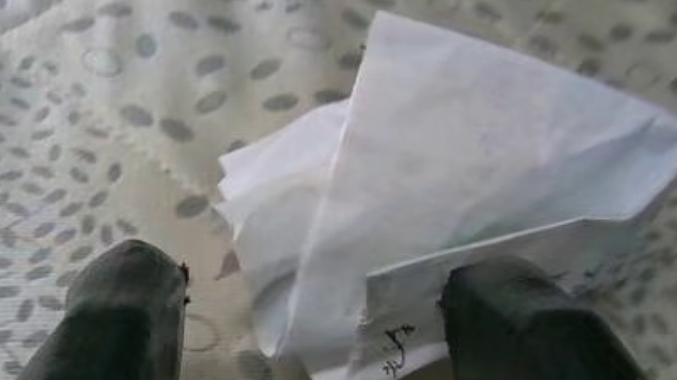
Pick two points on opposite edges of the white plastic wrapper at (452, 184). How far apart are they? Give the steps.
Physical span: about 7.3 cm
Opposite edges: (269, 354), (572, 74)
Apparent span = sqrt((572 - 269)^2 + (354 - 74)^2) = 413 px
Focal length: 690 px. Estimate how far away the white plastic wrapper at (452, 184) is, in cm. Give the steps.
Distance = focal length * physical span / apparent span = 690 * 7.3 / 413 = 12.2 cm
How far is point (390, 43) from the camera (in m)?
0.124
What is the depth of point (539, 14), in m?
0.195
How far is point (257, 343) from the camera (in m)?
0.127
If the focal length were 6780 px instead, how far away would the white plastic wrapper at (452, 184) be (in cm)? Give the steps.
Distance = focal length * physical span / apparent span = 6780 * 7.3 / 413 = 119.8 cm
